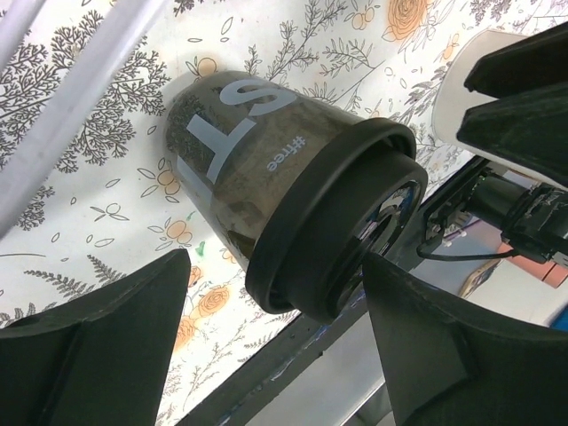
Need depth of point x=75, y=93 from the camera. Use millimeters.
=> 142 mm.
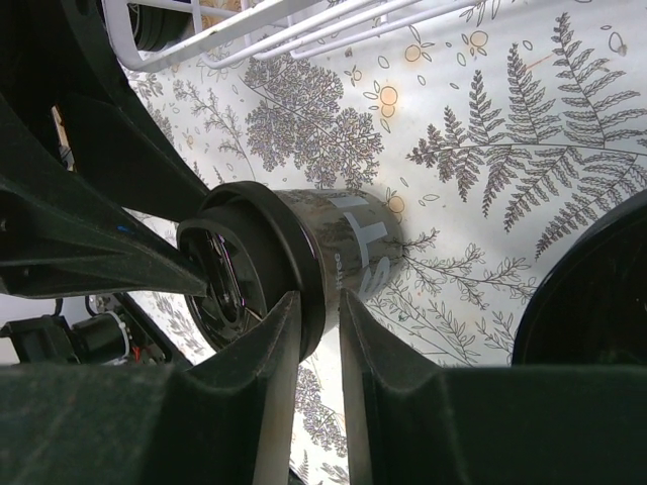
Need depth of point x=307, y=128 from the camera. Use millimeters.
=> 260 mm.
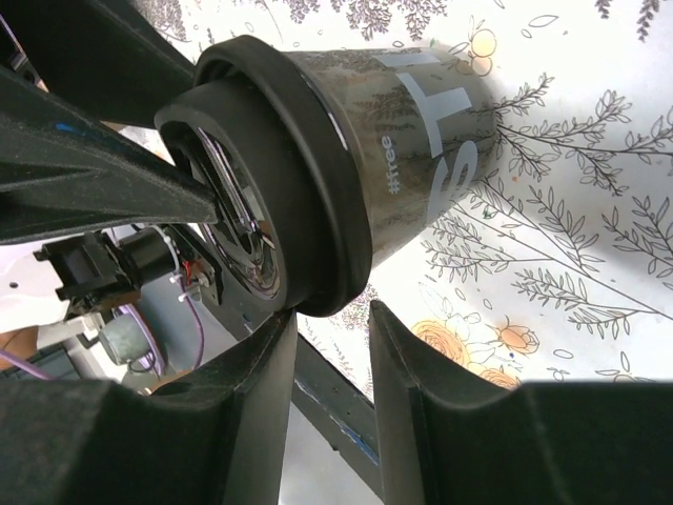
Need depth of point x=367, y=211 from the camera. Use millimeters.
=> 107 mm.
